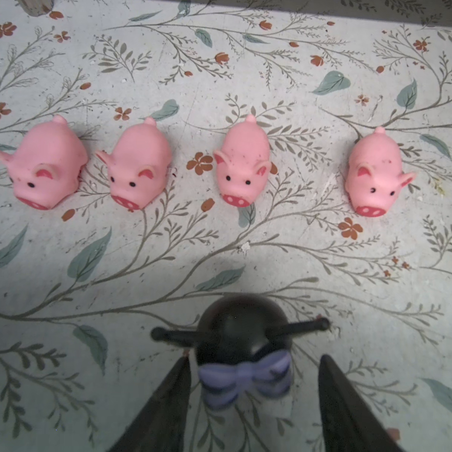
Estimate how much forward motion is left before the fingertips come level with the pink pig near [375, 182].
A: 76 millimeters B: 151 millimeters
A
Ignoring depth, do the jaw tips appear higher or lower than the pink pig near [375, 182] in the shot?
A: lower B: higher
A
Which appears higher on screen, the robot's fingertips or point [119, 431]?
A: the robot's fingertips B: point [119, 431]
A
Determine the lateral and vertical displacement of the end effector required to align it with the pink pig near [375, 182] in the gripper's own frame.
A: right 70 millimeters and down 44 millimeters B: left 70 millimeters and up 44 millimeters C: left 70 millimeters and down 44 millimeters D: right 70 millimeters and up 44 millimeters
D
